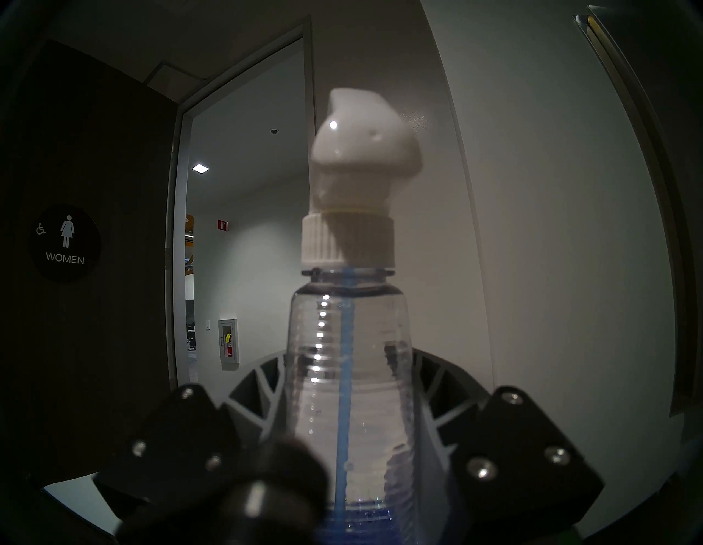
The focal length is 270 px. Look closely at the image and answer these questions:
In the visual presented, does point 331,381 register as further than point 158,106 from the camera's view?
No

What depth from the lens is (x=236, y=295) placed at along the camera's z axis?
3.168 meters

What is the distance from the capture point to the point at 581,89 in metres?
0.330

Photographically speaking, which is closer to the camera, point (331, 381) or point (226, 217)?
point (331, 381)

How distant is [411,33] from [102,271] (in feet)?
4.655

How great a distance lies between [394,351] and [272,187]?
317.4cm

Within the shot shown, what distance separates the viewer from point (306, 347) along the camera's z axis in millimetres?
89

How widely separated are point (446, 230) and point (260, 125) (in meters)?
2.066

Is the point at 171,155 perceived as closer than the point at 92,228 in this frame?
No

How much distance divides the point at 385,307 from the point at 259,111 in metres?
2.347

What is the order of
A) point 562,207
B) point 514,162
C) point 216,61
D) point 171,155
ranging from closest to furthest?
1. point 562,207
2. point 514,162
3. point 216,61
4. point 171,155

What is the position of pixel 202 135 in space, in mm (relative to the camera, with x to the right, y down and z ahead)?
(-1298, -1210, 2143)

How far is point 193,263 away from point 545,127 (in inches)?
160.61

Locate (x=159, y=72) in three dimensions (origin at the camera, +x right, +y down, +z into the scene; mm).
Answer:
(-966, -1019, 1085)

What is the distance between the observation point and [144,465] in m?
0.049

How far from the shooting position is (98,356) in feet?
2.848

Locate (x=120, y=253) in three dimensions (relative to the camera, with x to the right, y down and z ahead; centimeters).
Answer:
(-98.6, -8.8, 101.3)

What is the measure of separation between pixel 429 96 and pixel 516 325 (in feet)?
2.139

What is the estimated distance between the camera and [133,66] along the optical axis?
39.89 inches

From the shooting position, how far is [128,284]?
3.377ft

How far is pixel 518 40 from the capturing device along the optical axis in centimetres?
37.5

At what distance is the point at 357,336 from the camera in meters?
0.087

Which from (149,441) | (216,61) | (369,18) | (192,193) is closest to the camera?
(149,441)
